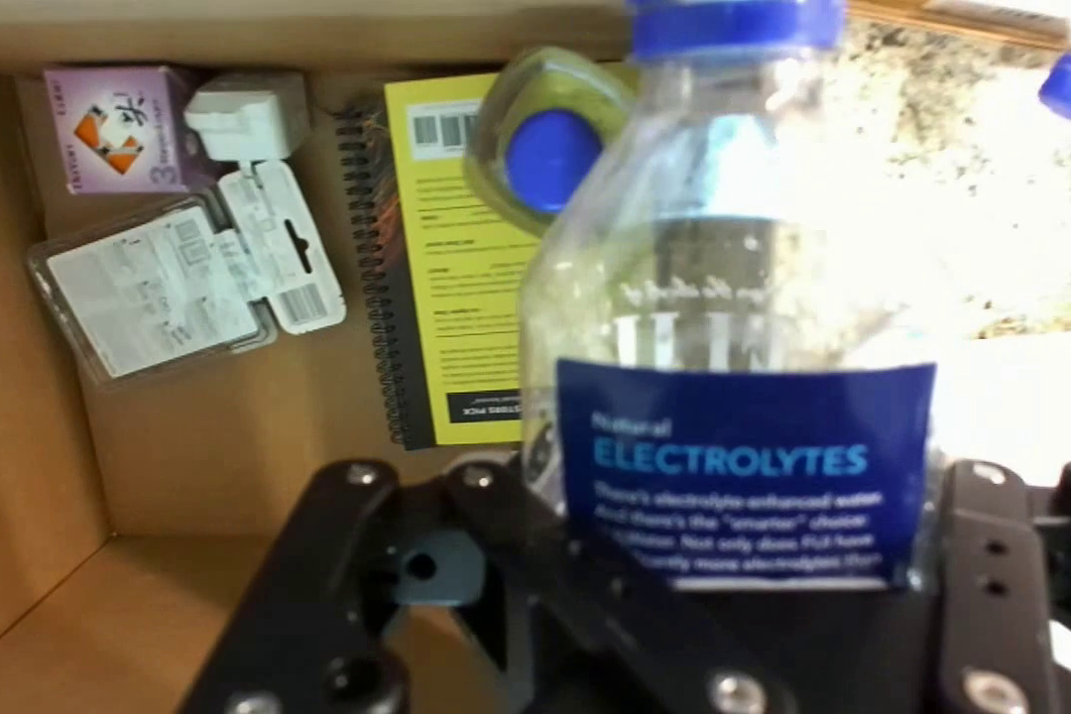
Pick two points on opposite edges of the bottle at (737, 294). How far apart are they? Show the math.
Real size: about 5.4 cm
Opposite edges: (520, 294), (910, 294)
Apparent size = 910 - 520 = 390 px
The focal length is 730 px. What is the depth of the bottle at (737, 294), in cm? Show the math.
Distance from the camera = focal length * real size / apparent size = 730 * 5.4 / 390 = 10.1 cm
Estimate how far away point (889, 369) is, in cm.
9.4
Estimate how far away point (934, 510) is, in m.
0.10
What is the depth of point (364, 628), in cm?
8.7
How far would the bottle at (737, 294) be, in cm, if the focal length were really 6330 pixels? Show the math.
Distance from the camera = focal length * real size / apparent size = 6330 * 5.4 / 390 = 87.6 cm
